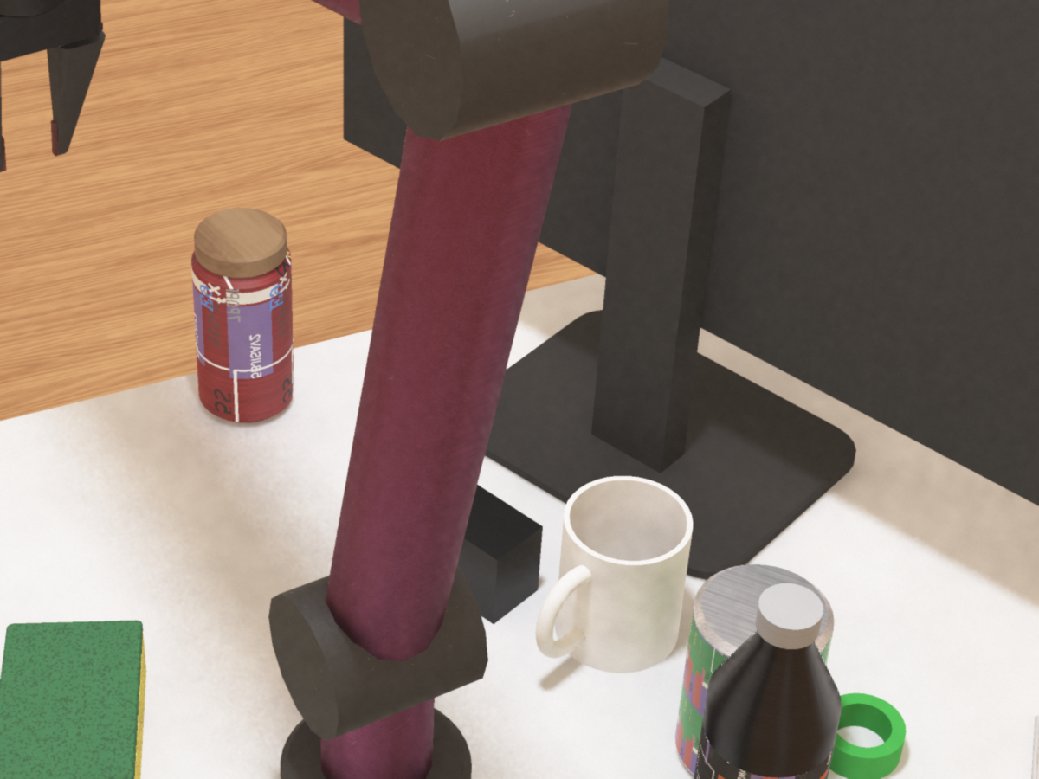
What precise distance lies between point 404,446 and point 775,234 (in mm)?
393

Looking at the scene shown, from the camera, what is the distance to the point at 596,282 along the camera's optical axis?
61.64 inches

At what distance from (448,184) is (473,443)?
0.164m

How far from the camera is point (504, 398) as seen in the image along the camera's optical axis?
1.449 meters

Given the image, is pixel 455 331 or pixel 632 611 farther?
pixel 632 611

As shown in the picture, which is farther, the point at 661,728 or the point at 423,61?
the point at 661,728

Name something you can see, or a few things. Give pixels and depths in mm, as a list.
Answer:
- monitor [789, 248]: 1275 mm

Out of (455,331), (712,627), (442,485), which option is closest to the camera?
(455,331)

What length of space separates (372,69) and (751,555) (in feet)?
1.287

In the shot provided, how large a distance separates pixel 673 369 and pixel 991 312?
219 mm

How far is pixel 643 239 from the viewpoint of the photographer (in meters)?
1.309

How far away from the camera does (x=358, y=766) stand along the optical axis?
44.95 inches

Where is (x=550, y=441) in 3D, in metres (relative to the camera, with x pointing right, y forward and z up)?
(0.019, 1.419, -0.033)

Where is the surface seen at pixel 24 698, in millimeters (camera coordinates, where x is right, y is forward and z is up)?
(-263, 1194, -164)

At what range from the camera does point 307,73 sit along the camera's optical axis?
294.1 centimetres

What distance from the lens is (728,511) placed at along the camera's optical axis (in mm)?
1377

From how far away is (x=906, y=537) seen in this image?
4.536ft

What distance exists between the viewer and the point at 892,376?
4.169 ft
